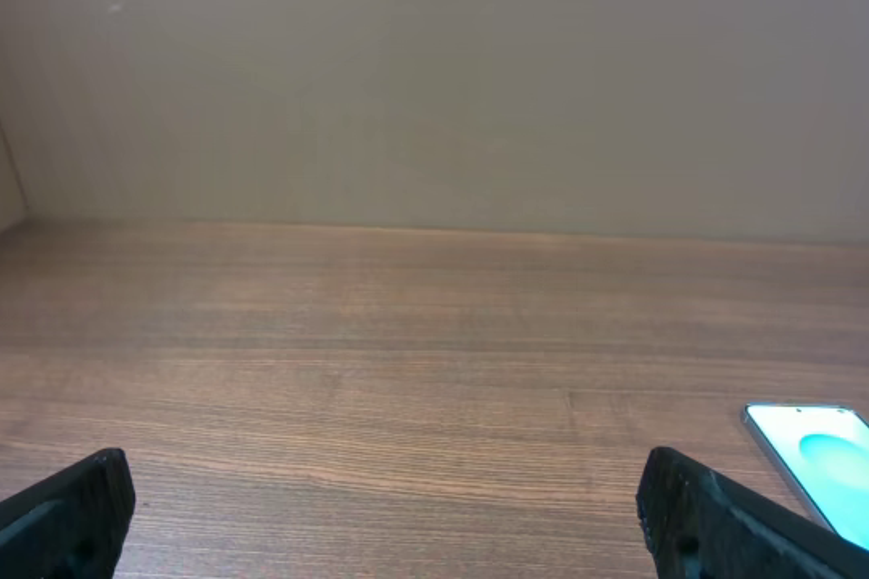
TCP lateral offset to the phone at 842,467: right 27 cm
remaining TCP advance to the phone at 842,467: 16 cm
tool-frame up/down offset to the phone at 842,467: down 15 cm
